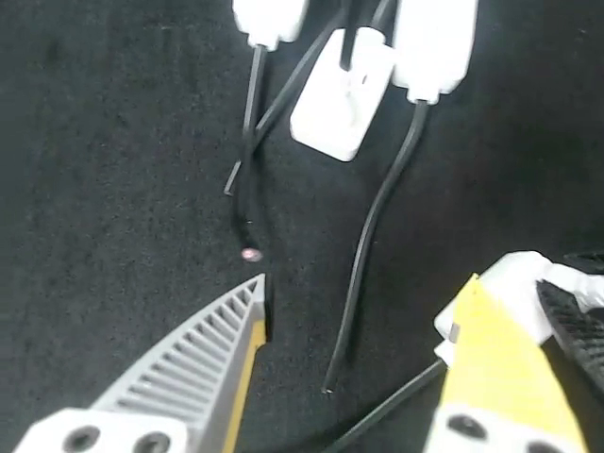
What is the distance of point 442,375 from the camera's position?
0.183 m

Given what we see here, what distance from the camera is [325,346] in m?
0.184

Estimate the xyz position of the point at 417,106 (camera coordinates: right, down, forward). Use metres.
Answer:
(0.056, -0.051, 0.192)

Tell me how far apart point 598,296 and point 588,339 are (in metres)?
0.017

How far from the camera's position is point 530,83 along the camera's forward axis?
0.195m

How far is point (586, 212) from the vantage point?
18.9 centimetres

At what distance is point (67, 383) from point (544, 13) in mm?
270

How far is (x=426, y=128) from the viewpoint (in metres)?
0.193

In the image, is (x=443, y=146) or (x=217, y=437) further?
(x=443, y=146)

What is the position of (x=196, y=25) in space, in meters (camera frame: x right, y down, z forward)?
(-0.044, -0.090, 0.199)

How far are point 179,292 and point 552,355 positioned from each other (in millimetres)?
162

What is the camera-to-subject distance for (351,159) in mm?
191

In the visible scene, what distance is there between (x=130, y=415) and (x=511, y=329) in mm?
83

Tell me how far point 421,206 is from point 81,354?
0.528ft

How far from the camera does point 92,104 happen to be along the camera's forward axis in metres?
0.196

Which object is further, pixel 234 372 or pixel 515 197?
pixel 515 197

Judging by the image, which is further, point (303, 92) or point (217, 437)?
point (303, 92)

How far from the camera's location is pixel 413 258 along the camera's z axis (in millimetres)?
188

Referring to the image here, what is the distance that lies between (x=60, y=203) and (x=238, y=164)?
81 millimetres

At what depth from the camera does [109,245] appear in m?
0.190

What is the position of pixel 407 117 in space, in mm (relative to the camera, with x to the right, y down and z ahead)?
(52, -47, 194)
